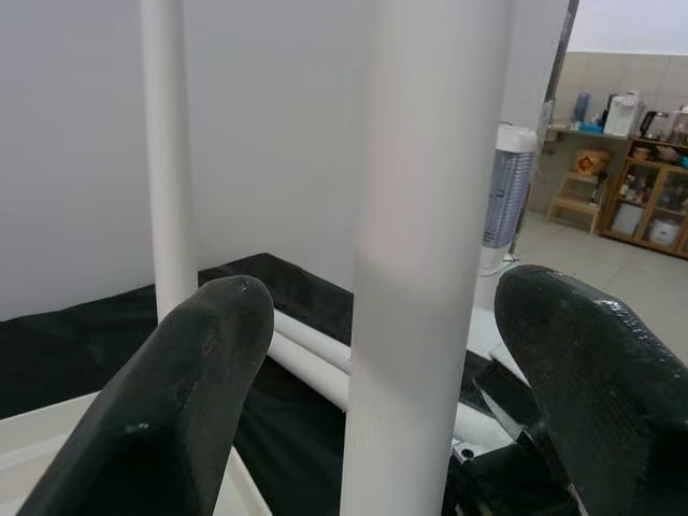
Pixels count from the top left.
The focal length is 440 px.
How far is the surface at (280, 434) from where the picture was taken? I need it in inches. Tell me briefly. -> In camera coordinates, the surface at (280, 434) has a depth of 16.8 in.
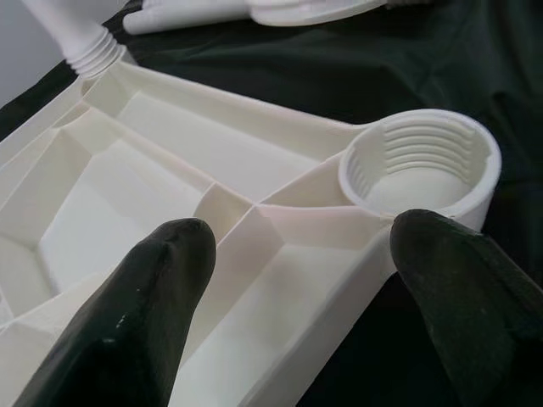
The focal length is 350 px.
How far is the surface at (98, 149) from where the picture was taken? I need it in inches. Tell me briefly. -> In camera coordinates, the surface at (98, 149) has a depth of 11.7 in.
